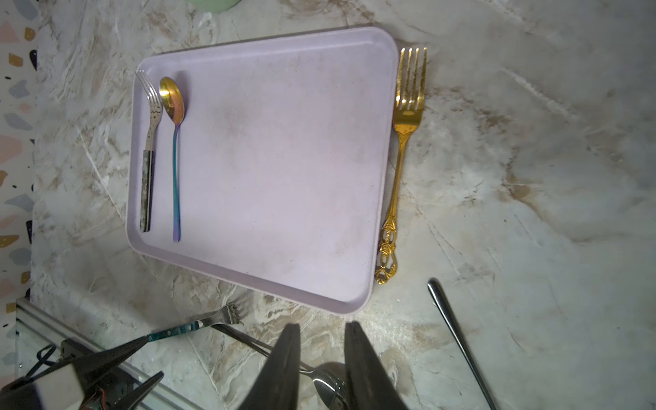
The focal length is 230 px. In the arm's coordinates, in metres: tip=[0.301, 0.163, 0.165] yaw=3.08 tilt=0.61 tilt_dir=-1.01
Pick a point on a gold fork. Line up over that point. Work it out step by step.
Gold fork: pixel (402, 155)
Going straight down, the gripper lands at: (378, 261)
Error right in the image: about 0.023 m
Error up in the image: about 0.097 m
Image right, in the arm's axes = (cos(yaw), sin(yaw)) = (cos(3.08), sin(3.08)) = (-0.998, 0.062)
Image up, in the arm's axes = (-sin(yaw), cos(yaw)) = (-0.062, -0.998)
Move = error right * image right + error up * image up = 0.023 * (-0.998, 0.062) + 0.097 * (-0.062, -0.998) = (-0.029, -0.095) m
Goal = tip + move = (0.301, 0.163) + (-0.029, -0.095) = (0.272, 0.068) m
Length of the move = sqrt((-0.029)^2 + (-0.095)^2) = 0.099 m
Lined up to begin with (within 0.02 m)? 0.099 >= 0.02, so no
